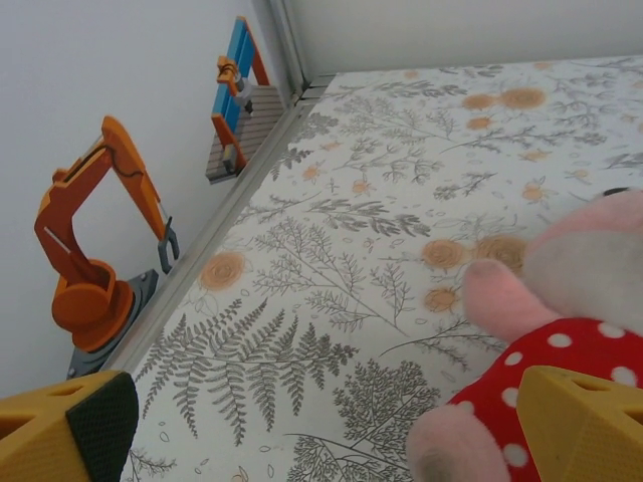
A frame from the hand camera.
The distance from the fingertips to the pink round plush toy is 138 mm.
